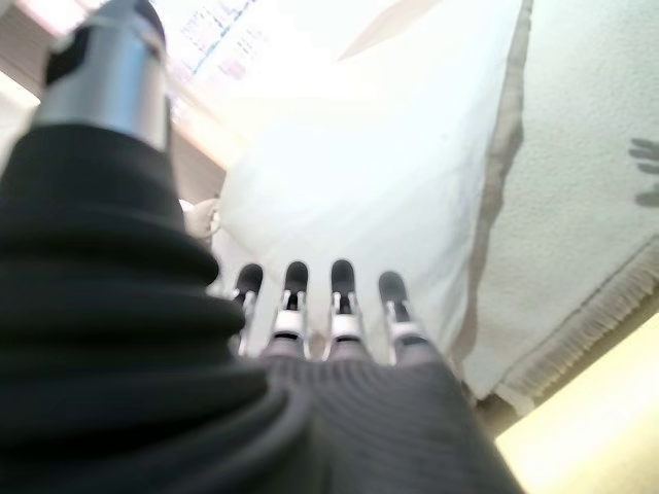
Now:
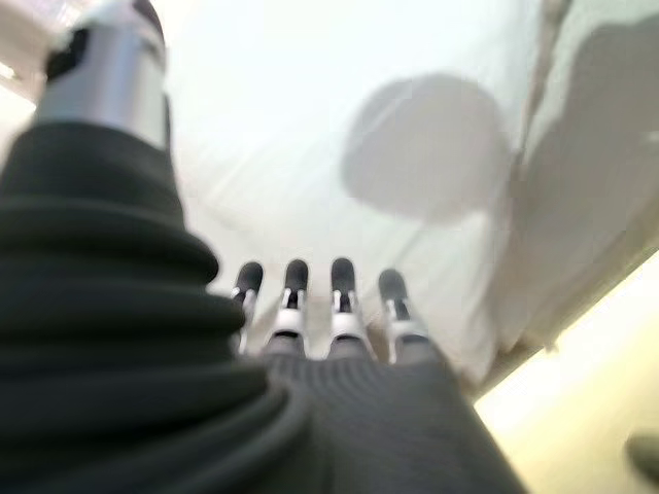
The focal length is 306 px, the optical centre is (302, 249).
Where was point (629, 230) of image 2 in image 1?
[586, 309]
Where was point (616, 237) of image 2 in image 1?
[575, 314]
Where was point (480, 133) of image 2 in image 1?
[449, 234]
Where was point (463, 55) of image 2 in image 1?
[439, 182]
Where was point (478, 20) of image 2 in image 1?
[450, 160]
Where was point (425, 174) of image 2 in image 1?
[412, 259]
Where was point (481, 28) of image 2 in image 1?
[451, 165]
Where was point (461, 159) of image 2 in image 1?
[437, 250]
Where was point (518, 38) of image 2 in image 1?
[478, 172]
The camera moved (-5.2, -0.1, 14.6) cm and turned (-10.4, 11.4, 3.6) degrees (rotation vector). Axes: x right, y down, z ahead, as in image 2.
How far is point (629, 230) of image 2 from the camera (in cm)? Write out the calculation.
Same point in image 1: (586, 309)
Lens distortion: small
Without the rotation = (586, 309) rotated by (10.4, -11.4, -3.6) degrees = (488, 235)
Disparity in x = 488 − 629 = -141 px
Pixels from centre = 488 − 302 = 186 px
Depth = (focal length × move right − pixels from centre × move ahead) / disparity = (306 × (-5.2) − 186 × 14.6) / (-141) = (-1591.2 − 2715.6) / (-141) = -4306.8 / (-141) = 30.5 cm
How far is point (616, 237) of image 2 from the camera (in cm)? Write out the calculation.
Same point in image 1: (575, 314)
Lens distortion: small
Without the rotation = (575, 314) rotated by (10.4, -11.4, -3.6) degrees = (479, 240)
Disparity in x = 479 − 616 = -137 px
Pixels from centre = 479 − 302 = 177 px
Depth = (focal length × move right − pixels from centre × move ahead) / disparity = (306 × (-5.2) − 177 × 14.6) / (-137) = (-1591.2 − 2584.2) / (-137) = -4175.4 / (-137) = 30.5 cm
